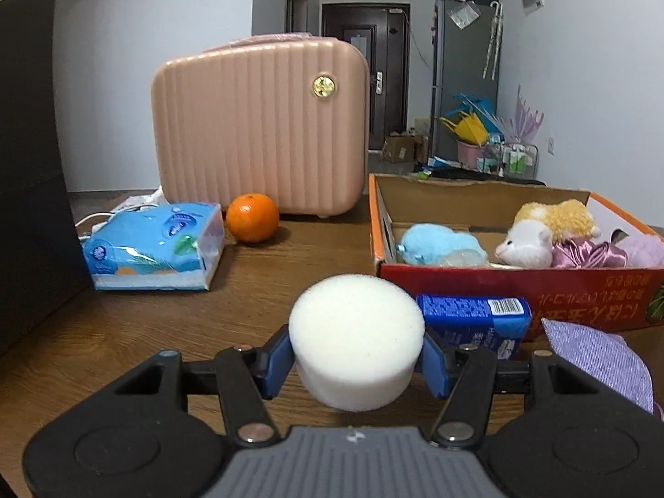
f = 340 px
If a push sent the yellow plush sliding toward the round white foam sponge, which direction would it head from the camera's viewpoint, left or right?
A. right B. left
Answer: B. left
In the camera's image, would moving the light blue fluffy toy straight to the left head it toward the yellow plush?
A. no B. yes
Answer: A. no
Moving the orange-rimmed cardboard box at (602, 298) away from the photo's centre by pulling: which side is the puller on, right or left?
A. left B. right
Answer: B. right
If a pan meant to centre the orange-rimmed cardboard box at (602, 298) went the right way but far too far, which edge of the view would the orange-rimmed cardboard box at (602, 298) drift toward, left or right?
A. left B. right
Answer: A. left
A rope from the camera is just long enough to reach the yellow plush. Would it reach the round white foam sponge too?
A. no B. yes
Answer: B. yes
